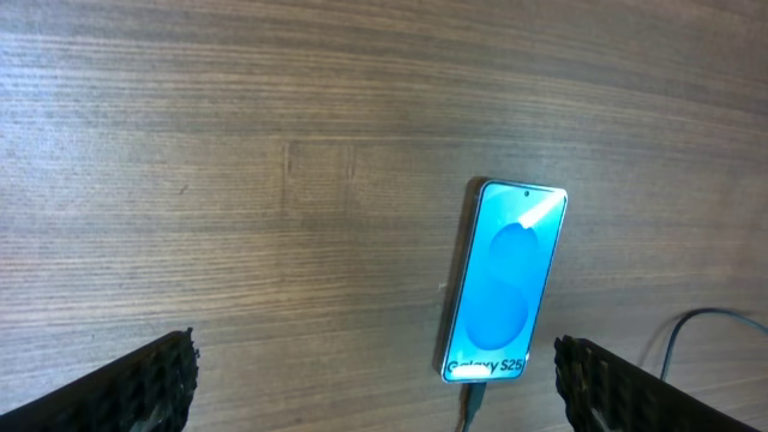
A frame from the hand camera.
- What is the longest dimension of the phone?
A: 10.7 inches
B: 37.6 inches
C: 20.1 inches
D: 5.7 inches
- D
